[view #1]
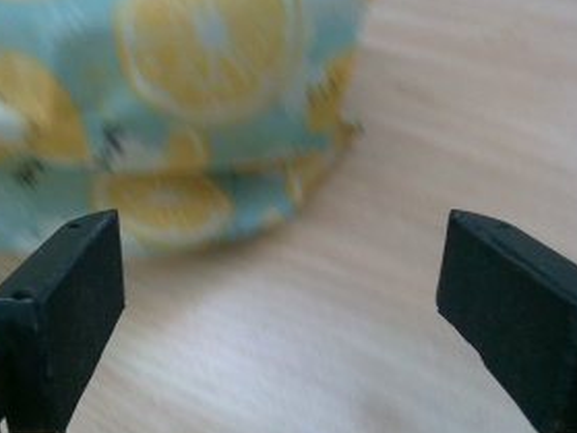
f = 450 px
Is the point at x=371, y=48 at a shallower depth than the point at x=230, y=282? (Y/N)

N

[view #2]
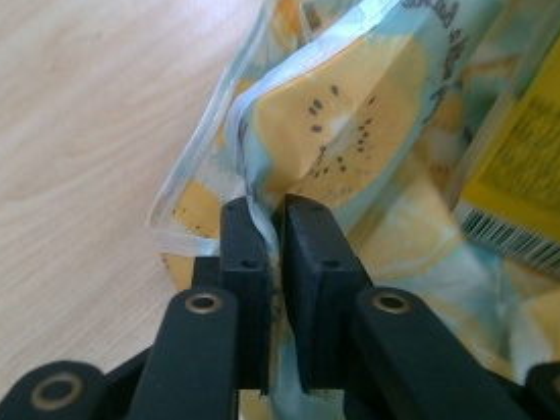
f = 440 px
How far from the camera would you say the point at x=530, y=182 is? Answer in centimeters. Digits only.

12.2

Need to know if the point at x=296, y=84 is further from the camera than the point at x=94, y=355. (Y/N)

N

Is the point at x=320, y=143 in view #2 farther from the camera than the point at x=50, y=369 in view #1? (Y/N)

Y

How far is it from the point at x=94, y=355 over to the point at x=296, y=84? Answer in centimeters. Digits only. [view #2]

11.7

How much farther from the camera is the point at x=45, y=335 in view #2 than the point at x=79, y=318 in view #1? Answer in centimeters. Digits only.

7.9

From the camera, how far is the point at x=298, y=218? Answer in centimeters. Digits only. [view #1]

18.8

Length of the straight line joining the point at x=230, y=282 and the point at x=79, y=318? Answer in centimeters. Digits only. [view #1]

10.0

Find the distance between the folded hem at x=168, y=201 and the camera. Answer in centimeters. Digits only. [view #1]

16.4

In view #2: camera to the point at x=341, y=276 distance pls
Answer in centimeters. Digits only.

7.7

